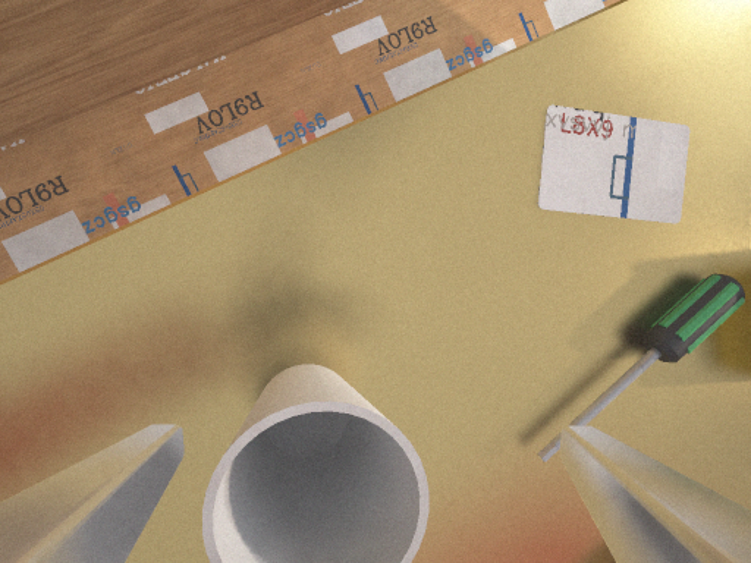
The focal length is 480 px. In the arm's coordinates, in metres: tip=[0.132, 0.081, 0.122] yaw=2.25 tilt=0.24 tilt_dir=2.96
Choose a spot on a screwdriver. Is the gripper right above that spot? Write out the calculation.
Screwdriver: at (671, 339)
Where the gripper would land: (327, 345)
Gap right in the picture ≈ 0.175 m
Gap up in the picture ≈ 0.002 m
Picture right, in the arm's axes = (cos(yaw), sin(yaw)) = (cos(2.25), sin(2.25)) = (-0.628, 0.778)
Picture up, in the arm's axes = (-sin(yaw), cos(yaw)) = (-0.778, -0.628)
Move = gap right × picture right + gap up × picture up = 0.175 × (-0.628, 0.778) + 0.002 × (-0.778, -0.628) = (-0.111, 0.135) m
New position = tip + move = (0.132, 0.081) + (-0.111, 0.135) = (0.021, 0.216) m
Length of the move = √((-0.111)² + 0.135²) = 0.175 m
Lined up (within 0.02 m)? 0.175 ≥ 0.02, so no
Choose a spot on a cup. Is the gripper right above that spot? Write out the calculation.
Cup: at (316, 480)
Where the gripper would land: (327, 345)
Gap right in the picture ≈ -0.007 m
Gap up in the picture ≈ -0.055 m
Picture right, in the arm's axes = (cos(yaw), sin(yaw)) = (cos(2.25), sin(2.25)) = (-0.628, 0.778)
Picture up, in the arm's axes = (-sin(yaw), cos(yaw)) = (-0.778, -0.628)
Move = gap right × picture right + gap up × picture up = -0.007 × (-0.628, 0.778) + (-0.055) × (-0.778, -0.628) = (0.047, 0.029) m
New position = tip + move = (0.132, 0.081) + (0.047, 0.029) = (0.179, 0.110) m
Length of the move = √(0.047² + 0.029²) = 0.055 m
Lined up (within 0.02 m)? 0.055 ≥ 0.02, so no
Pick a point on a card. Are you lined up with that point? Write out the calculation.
Card: at (612, 164)
Where the gripper would land: (327, 345)
Gap right in the picture ≈ 0.152 m
Gap up in the picture ≈ 0.093 m
Picture right, in the arm's axes = (cos(yaw), sin(yaw)) = (cos(2.25), sin(2.25)) = (-0.628, 0.778)
Picture up, in the arm's axes = (-sin(yaw), cos(yaw)) = (-0.778, -0.628)
Move = gap right × picture right + gap up × picture up = 0.152 × (-0.628, 0.778) + 0.093 × (-0.778, -0.628) = (-0.168, 0.060) m
New position = tip + move = (0.132, 0.081) + (-0.168, 0.060) = (-0.036, 0.141) m
Length of the move = √((-0.168)² + 0.060²) = 0.178 m
Lined up (within 0.02 m)? 0.178 ≥ 0.02, so no
